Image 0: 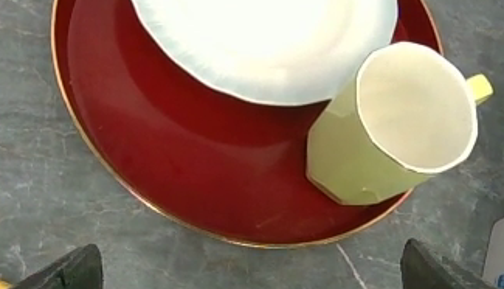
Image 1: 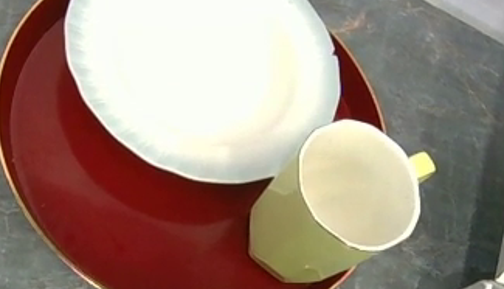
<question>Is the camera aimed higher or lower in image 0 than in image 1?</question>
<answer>lower</answer>
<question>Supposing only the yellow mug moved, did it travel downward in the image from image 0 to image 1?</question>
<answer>yes</answer>
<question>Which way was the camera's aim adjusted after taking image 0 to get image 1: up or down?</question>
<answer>up</answer>
